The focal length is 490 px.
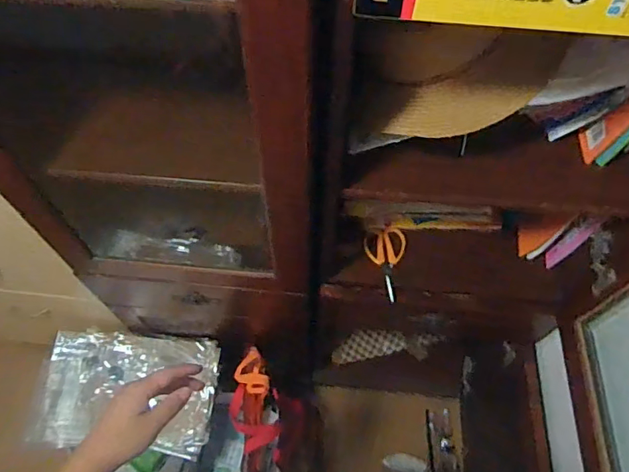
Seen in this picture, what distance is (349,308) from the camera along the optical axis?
147.7 cm

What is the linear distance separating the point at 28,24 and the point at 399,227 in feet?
2.272

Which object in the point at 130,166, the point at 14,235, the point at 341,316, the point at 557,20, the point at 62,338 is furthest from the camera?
the point at 341,316

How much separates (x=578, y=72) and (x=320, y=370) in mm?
1123

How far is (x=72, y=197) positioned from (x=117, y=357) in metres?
0.532

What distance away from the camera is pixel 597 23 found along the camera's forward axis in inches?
16.03

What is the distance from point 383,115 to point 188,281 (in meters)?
0.831

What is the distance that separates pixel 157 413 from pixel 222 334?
2.448ft

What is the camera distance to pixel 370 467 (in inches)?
58.43

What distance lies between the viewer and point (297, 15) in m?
0.420

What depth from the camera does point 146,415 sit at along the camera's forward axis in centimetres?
49.9

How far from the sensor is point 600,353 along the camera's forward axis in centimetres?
80.5

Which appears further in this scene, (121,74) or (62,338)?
(62,338)

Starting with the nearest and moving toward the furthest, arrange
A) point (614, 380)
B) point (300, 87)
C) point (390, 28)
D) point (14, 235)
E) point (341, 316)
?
point (300, 87) < point (390, 28) < point (614, 380) < point (14, 235) < point (341, 316)

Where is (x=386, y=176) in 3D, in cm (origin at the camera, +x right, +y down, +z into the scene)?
(10.4, -8.5, 72.3)

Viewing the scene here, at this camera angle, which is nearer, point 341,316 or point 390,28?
point 390,28

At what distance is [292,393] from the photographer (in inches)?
58.54

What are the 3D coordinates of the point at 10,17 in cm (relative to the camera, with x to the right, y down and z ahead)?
(-40.6, -29.1, 64.8)

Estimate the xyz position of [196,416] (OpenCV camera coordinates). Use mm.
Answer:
(-288, 437, 1170)

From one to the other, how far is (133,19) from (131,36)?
0.028 metres

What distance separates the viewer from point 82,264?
947mm

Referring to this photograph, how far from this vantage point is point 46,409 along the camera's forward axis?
1.233m

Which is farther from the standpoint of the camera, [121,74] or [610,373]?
[121,74]
